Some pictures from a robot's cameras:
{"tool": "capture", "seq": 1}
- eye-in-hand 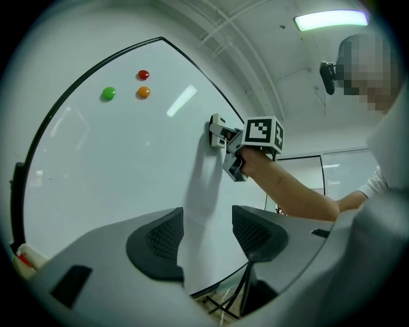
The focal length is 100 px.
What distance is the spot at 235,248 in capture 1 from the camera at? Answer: 0.380 m.
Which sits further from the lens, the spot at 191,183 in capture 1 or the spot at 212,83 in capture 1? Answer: The spot at 212,83 in capture 1.
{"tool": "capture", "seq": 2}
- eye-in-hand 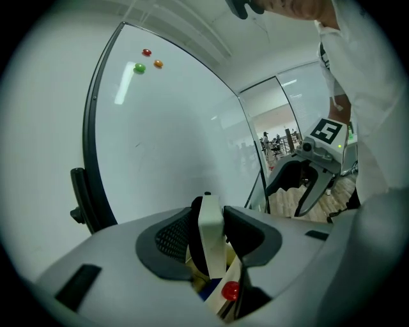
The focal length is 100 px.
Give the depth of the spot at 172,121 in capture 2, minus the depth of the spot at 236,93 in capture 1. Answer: -1.290 m.
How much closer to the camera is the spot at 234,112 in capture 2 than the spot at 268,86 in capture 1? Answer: 0.827 m.
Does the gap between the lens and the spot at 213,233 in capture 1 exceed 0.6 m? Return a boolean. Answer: False
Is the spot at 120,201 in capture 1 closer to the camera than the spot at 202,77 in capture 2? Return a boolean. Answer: True
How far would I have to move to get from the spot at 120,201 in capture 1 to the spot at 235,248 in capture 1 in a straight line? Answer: 0.535 m.
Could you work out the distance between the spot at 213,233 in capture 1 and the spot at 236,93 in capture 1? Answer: 1.979 m.
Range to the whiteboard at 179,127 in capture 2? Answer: 0.230 m.
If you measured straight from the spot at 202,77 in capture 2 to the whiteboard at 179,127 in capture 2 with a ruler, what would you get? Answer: 0.397 m.
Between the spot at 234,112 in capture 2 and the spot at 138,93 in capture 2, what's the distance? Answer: 0.676 m.
